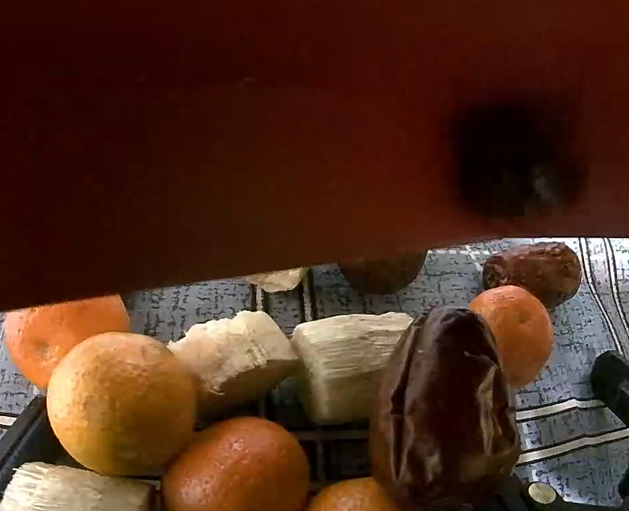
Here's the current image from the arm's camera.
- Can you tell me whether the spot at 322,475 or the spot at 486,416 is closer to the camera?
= spot at 486,416
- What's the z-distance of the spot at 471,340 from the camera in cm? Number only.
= 7.9
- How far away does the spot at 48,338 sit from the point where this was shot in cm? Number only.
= 8.6
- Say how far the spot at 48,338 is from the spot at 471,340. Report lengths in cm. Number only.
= 9.8
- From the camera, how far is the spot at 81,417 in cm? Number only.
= 6.7
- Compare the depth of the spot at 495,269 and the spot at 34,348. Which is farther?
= spot at 495,269
